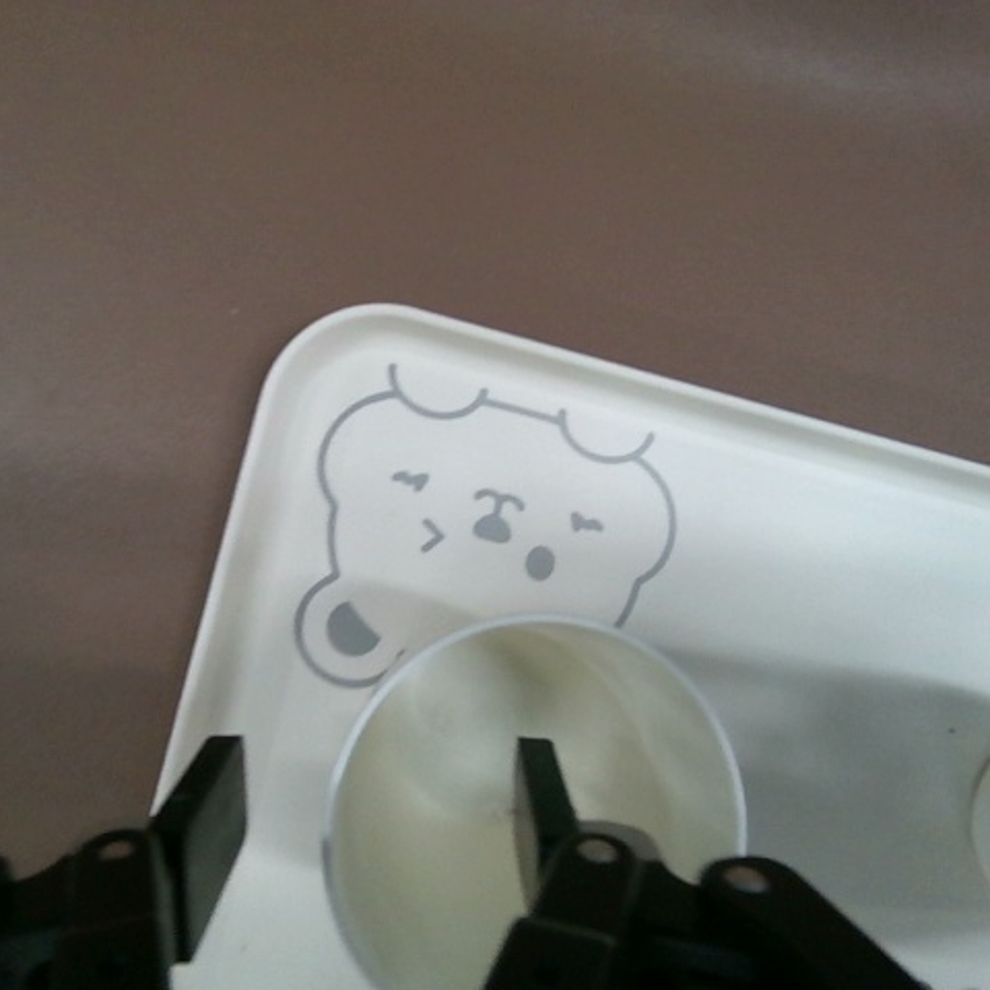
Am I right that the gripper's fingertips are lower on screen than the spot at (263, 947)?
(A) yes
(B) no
(B) no

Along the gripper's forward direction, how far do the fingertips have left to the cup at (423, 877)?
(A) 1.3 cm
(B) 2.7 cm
(A) 1.3 cm

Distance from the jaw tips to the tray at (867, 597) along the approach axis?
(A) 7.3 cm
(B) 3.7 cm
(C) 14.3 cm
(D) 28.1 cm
(A) 7.3 cm

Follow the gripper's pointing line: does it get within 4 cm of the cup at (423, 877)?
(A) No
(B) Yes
(B) Yes

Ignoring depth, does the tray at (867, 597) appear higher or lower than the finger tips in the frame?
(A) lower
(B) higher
(B) higher

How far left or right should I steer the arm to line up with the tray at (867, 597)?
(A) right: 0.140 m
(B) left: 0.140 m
(A) right: 0.140 m

